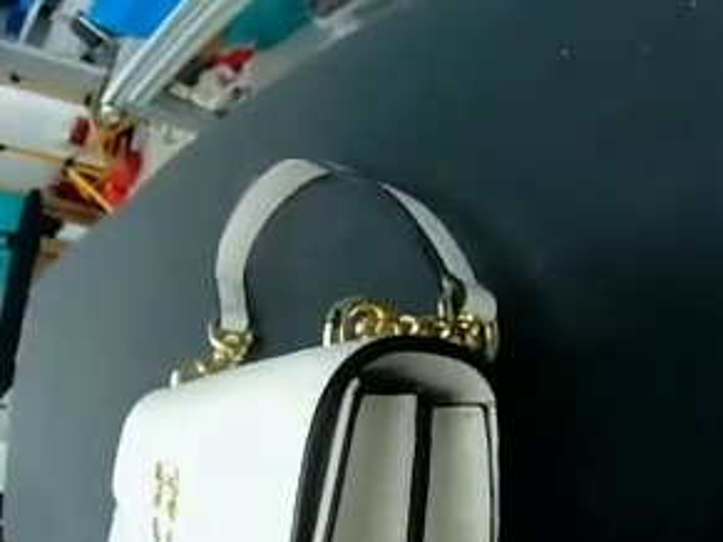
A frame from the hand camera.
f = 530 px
1. Depth reading at pixel 38,426? Answer in inches. Reply in plain English.
From the lens, pixel 38,426 is about 23.8 in away.
2. From the viewpoint of this shot, is pixel 393,137 under 20 in away? (Y/N)
Y.
3. farther from camera: pixel 341,98 or pixel 493,95? Reply in plain English.
Of the two, pixel 341,98 and pixel 493,95, the farther is pixel 341,98.
4. Pick the farther one: pixel 239,259 or pixel 525,130. Reply in plain English.
Given pixel 239,259 and pixel 525,130, the farther one from the lens is pixel 239,259.
